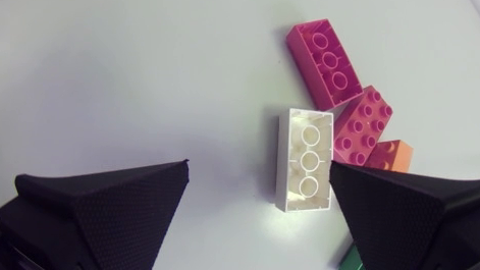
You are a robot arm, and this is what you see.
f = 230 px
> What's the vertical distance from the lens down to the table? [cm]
approx. 14.9 centimeters
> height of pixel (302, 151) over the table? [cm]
approx. 1.6 centimeters
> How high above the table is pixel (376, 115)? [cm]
approx. 1.9 centimeters
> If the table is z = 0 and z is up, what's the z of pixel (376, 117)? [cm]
approx. 1.9 centimeters
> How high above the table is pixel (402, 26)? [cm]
approx. 0.0 centimeters
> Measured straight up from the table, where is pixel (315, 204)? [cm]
approx. 2.0 centimeters
